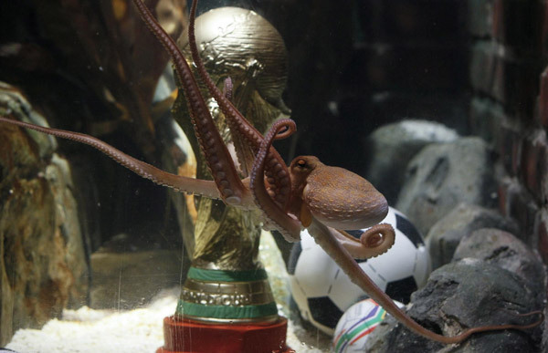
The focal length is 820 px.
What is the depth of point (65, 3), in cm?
104.4
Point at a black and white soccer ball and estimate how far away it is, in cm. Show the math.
Pixel: (339, 289)
Edges: (291, 293), (426, 251)
Apparent span = √((426 - 291)² + (293 - 251)²) = 141 px
Actual span ≈ 17.6 cm
Distance = focal length × actual span / apparent span = 820 × 17.6 / 141 = 102.4 cm
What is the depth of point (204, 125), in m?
0.746
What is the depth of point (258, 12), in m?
0.931
